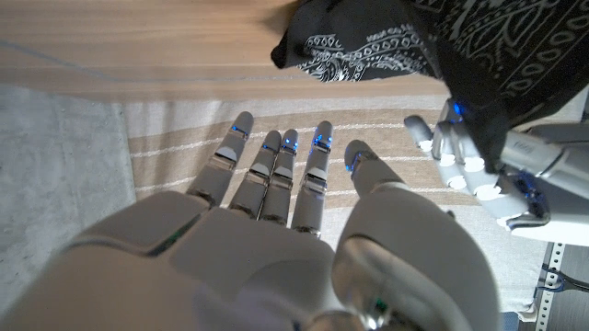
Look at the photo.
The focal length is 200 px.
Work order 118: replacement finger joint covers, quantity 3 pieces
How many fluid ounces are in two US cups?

There are 16 US fluid ounces in two US cups.

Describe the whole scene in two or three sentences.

A grey robotic hand reaches over a beige and white striped cloth, with a wood-grain surface beyond it. On the right, a second robotic hand is next to a black bandana-like fabric with a white pattern. A plain grey surface is visible on the left.

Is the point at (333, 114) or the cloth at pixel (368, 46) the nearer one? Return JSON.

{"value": "cloth at pixel (368, 46)"}

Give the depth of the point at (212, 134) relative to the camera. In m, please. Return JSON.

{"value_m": 0.715}

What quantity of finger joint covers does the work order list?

The work order lists 3 pieces.

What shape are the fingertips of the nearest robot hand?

The fingertips are rounded.

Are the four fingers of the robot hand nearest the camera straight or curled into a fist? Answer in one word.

Straight

